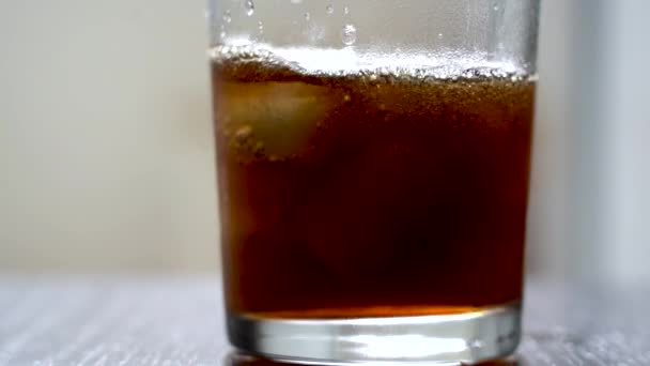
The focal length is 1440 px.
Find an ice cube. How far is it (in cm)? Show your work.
Location: (273, 116)
Edges: (217, 119), (340, 102)
Size in pixels = √((340 − 217)² + (119 − 102)²) = 124 px
Physical size ≈ 2.8 cm
Depth = focal length × physical size ÷ size in pixels = 1440 × 2.8 ÷ 124 = 32.5 cm
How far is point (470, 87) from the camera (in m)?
0.32
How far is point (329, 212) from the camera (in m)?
0.32
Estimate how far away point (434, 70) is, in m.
0.32
